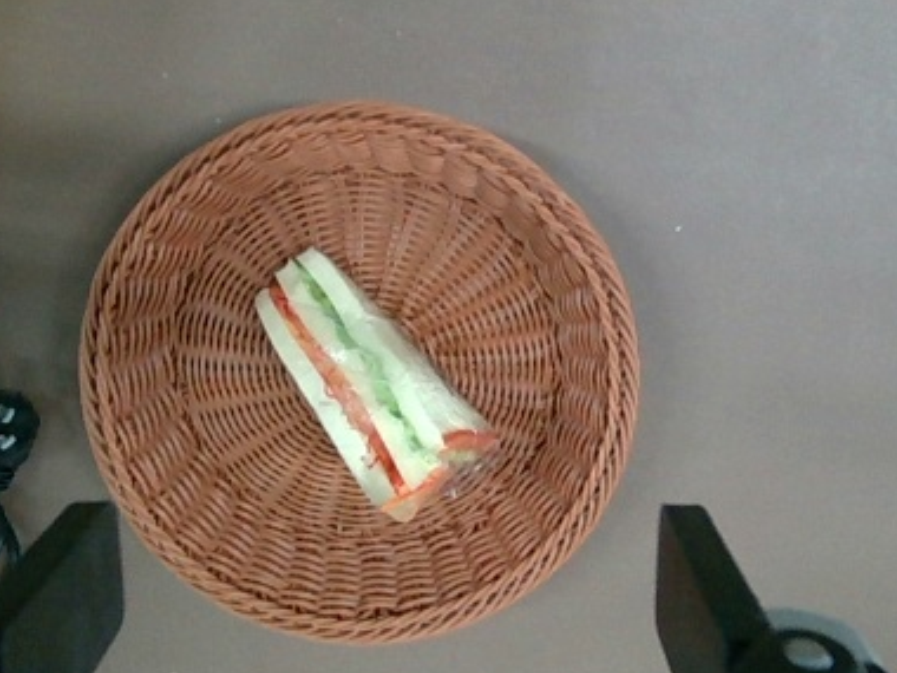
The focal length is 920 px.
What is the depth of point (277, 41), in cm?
51.1
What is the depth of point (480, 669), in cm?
56.0
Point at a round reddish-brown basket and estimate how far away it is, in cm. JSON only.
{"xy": [175, 355], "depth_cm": 52.0}
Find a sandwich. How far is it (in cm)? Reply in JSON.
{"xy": [371, 386], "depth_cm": 43.3}
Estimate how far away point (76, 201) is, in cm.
52.2
